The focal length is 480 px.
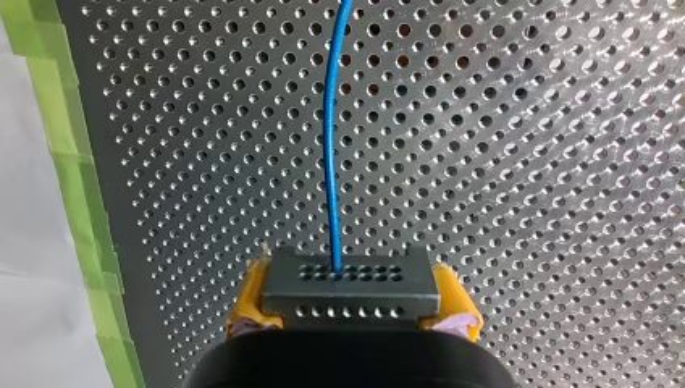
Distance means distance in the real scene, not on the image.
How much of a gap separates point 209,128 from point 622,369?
0.411 m

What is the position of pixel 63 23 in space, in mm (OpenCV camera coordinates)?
(-209, -137, 362)

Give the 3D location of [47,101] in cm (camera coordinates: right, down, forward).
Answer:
(-24.2, -8.7, 39.8)

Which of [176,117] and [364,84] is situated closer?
[364,84]

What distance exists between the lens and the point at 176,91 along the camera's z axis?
37.4 cm

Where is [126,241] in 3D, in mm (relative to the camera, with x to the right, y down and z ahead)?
(-204, 32, 459)

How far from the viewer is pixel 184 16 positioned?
1.130 ft

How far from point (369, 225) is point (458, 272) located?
86 mm

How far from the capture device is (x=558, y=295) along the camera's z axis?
0.405m

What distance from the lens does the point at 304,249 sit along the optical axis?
0.427m

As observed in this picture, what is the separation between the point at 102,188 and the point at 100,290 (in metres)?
0.124

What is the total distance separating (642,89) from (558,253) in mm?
134

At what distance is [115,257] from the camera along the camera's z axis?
47.1 cm

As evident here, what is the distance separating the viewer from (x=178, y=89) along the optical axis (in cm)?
37.3

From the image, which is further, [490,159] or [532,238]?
[532,238]

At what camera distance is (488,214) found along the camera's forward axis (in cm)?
37.9

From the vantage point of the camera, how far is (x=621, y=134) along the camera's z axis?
13.11 inches

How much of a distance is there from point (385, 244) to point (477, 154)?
11.0 centimetres

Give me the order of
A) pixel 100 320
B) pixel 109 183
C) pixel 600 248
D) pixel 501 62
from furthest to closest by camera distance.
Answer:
pixel 100 320, pixel 109 183, pixel 600 248, pixel 501 62

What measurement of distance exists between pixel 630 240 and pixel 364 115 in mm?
222

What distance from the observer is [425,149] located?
1.193 ft

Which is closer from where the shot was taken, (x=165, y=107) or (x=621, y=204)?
(x=621, y=204)

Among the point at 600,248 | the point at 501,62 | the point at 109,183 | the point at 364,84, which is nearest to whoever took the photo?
the point at 501,62
